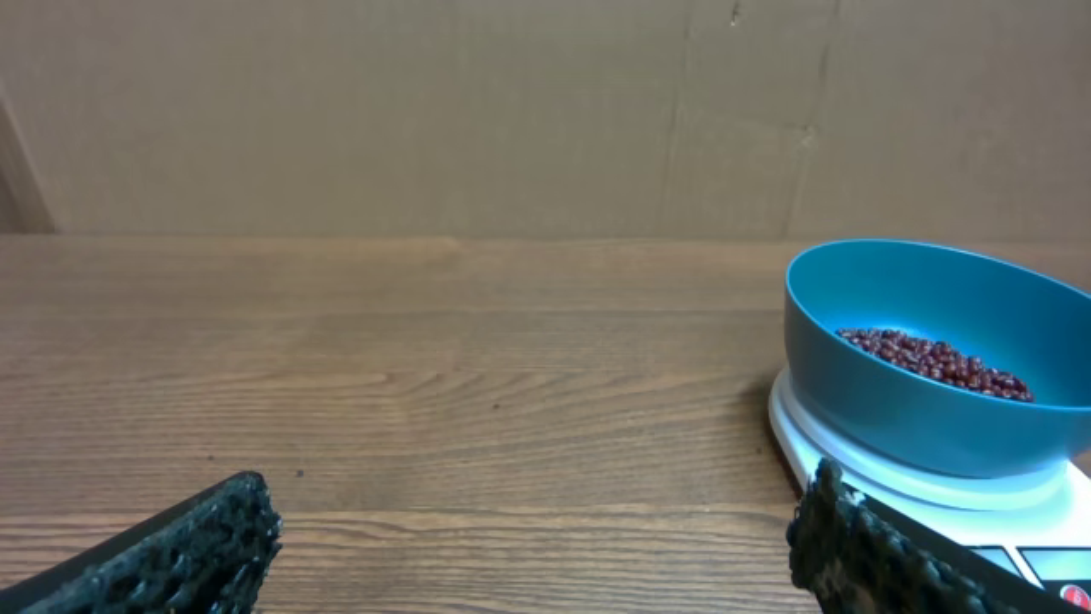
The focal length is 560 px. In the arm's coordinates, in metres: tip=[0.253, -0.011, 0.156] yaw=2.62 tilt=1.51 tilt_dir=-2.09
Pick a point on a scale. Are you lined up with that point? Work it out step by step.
Scale: at (1016, 519)
Where the gripper would land, going straight down: below the image
Offset right in the image ≈ 0.237 m
Offset up in the image ≈ 0.119 m
Image right, in the arm's axes = (cos(yaw), sin(yaw)) = (cos(2.62), sin(2.62)) = (-0.867, 0.498)
Image up, in the arm's axes = (-sin(yaw), cos(yaw)) = (-0.498, -0.867)
Move = offset right × image right + offset up × image up = 0.237 × (-0.867, 0.498) + 0.119 × (-0.498, -0.867) = (-0.265, 0.015) m
Target = tip + move = (0.253, -0.011) + (-0.265, 0.015) = (-0.012, 0.004) m
Length of the move = √((-0.265)² + 0.015²) = 0.265 m
Lined up (within 0.02 m)? 0.265 ≥ 0.02, so no
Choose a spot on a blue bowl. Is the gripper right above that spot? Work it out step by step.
Blue bowl: at (948, 295)
Where the gripper would land, going straight down: below the image
Offset right in the image ≈ 0.263 m
Offset up in the image ≈ 0.249 m
Image right, in the arm's axes = (cos(yaw), sin(yaw)) = (cos(2.62), sin(2.62)) = (-0.867, 0.498)
Image up, in the arm's axes = (-sin(yaw), cos(yaw)) = (-0.498, -0.867)
Move = offset right × image right + offset up × image up = 0.263 × (-0.867, 0.498) + 0.249 × (-0.498, -0.867) = (-0.352, -0.085) m
Target = tip + move = (0.253, -0.011) + (-0.352, -0.085) = (-0.099, -0.096) m
Length of the move = √((-0.352)² + (-0.085)²) = 0.362 m
Lined up (within 0.02 m)? 0.362 ≥ 0.02, so no
